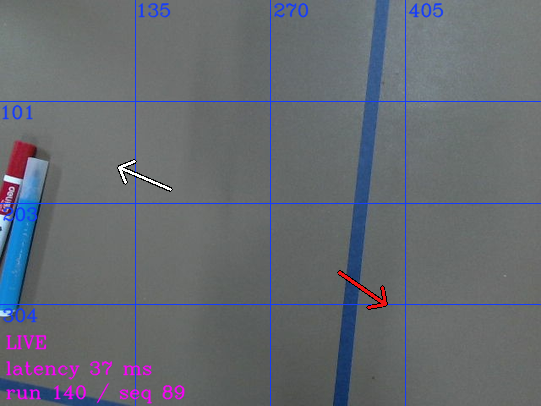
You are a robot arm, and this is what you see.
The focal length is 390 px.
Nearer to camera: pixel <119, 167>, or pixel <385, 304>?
pixel <385, 304>

